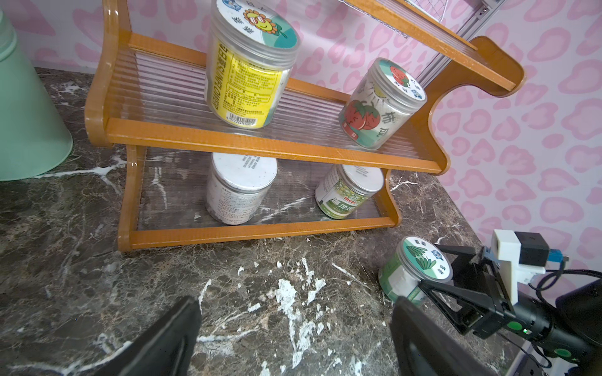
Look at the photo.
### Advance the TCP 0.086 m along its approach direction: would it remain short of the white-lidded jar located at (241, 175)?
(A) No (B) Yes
B

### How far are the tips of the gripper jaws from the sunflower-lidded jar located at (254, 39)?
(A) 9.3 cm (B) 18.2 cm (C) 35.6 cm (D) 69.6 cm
B

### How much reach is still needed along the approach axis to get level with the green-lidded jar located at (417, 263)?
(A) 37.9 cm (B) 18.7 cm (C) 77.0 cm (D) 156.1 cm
B

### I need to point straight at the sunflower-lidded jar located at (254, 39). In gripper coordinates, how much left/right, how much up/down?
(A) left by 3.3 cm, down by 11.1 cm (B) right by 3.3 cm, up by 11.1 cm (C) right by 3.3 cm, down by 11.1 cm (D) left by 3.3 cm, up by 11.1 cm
D

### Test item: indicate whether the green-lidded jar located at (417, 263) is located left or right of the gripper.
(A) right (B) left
A

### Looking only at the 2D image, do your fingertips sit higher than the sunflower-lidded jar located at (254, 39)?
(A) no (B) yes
A

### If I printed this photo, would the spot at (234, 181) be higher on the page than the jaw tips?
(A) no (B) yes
B

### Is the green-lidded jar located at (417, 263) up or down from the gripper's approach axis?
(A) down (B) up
A

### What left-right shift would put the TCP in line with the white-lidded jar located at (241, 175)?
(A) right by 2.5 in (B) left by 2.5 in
B

